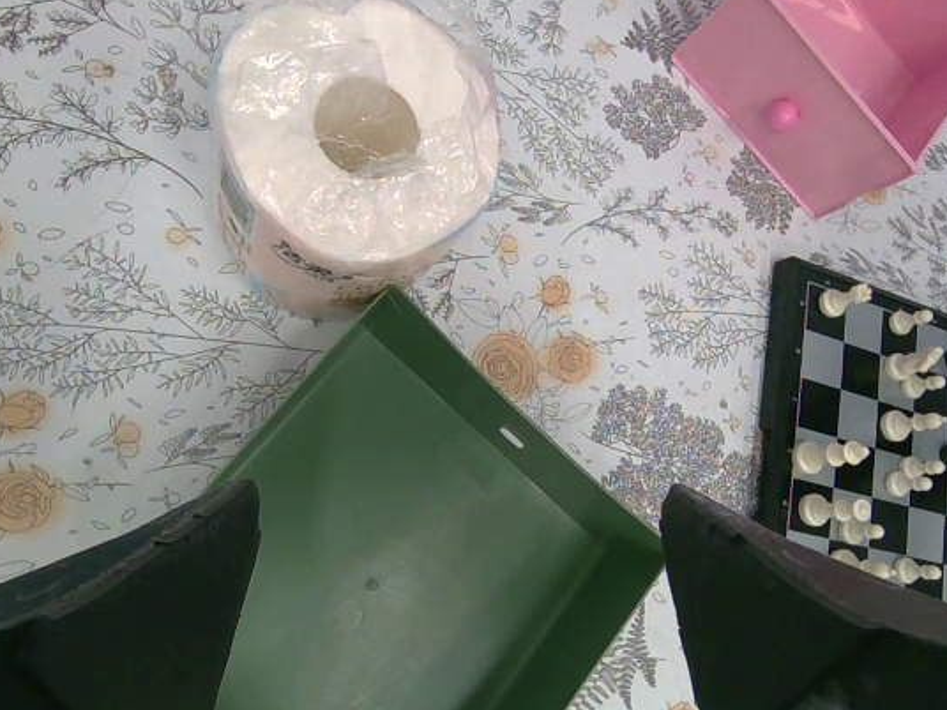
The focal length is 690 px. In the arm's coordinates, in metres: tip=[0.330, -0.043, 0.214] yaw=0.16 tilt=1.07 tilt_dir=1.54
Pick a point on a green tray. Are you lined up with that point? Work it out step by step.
Green tray: at (447, 574)
Where the gripper would land if it went straight down: (326, 514)
Offset right in the image ≈ 0.063 m
Offset up in the image ≈ -0.029 m
Image right, in the arm's axes = (cos(yaw), sin(yaw)) = (cos(0.16), sin(0.16)) = (0.987, 0.159)
Image up, in the arm's axes = (-sin(yaw), cos(yaw)) = (-0.159, 0.987)
Move = offset right × image right + offset up × image up = 0.063 × (0.987, 0.159) + (-0.029) × (-0.159, 0.987) = (0.067, -0.019) m
Goal = tip + move = (0.330, -0.043) + (0.067, -0.019) = (0.397, -0.062) m
Length of the move = √(0.067² + (-0.019)²) = 0.070 m
Lined up (within 0.02 m)? 0.070 ≥ 0.02, so no
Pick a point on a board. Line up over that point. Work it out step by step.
Board: at (827, 389)
Where the gripper would land if it went straight down: (326, 514)
Offset right in the image ≈ 0.305 m
Offset up in the image ≈ 0.082 m
Image right, in the arm's axes = (cos(yaw), sin(yaw)) = (cos(0.16), sin(0.16)) = (0.987, 0.159)
Image up, in the arm's axes = (-sin(yaw), cos(yaw)) = (-0.159, 0.987)
Move = offset right × image right + offset up × image up = 0.305 × (0.987, 0.159) + 0.082 × (-0.159, 0.987) = (0.288, 0.129) m
Goal = tip + move = (0.330, -0.043) + (0.288, 0.129) = (0.618, 0.086) m
Length of the move = √(0.288² + 0.129²) = 0.316 m
Lined up already (within 0.02 m)? 0.316 ≥ 0.02, so no
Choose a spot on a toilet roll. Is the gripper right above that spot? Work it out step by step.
Toilet roll: at (357, 119)
Where the gripper would land if it went straight down: (326, 514)
Offset right in the image ≈ -0.010 m (as if seen from straight overhead; perspective puts the point's pixel right of the landing spot)
Offset up in the image ≈ 0.147 m
Image right, in the arm's axes = (cos(yaw), sin(yaw)) = (cos(0.16), sin(0.16)) = (0.987, 0.159)
Image up, in the arm's axes = (-sin(yaw), cos(yaw)) = (-0.159, 0.987)
Move = offset right × image right + offset up × image up = -0.010 × (0.987, 0.159) + 0.147 × (-0.159, 0.987) = (-0.033, 0.143) m
Goal = tip + move = (0.330, -0.043) + (-0.033, 0.143) = (0.297, 0.100) m
Length of the move = √((-0.033)² + 0.143²) = 0.147 m
Lined up (within 0.02 m)? 0.147 ≥ 0.02, so no
